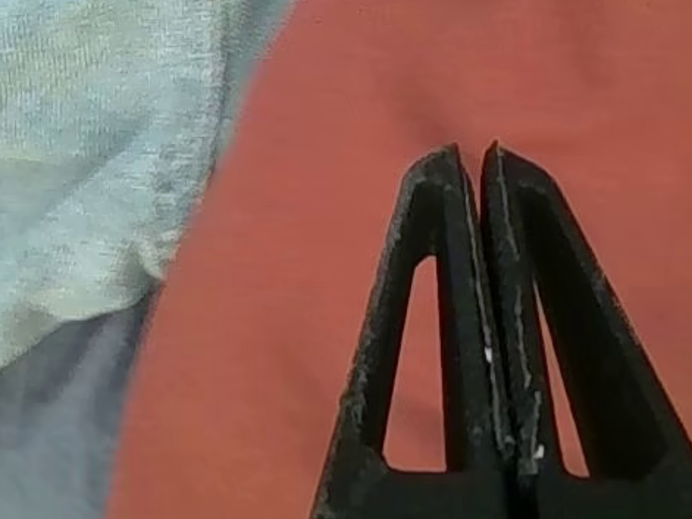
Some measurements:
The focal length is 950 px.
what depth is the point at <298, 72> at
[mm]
183
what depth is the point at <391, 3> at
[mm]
162
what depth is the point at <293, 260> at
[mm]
196
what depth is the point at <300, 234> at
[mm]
194
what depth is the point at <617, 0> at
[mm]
143
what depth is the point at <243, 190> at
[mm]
198
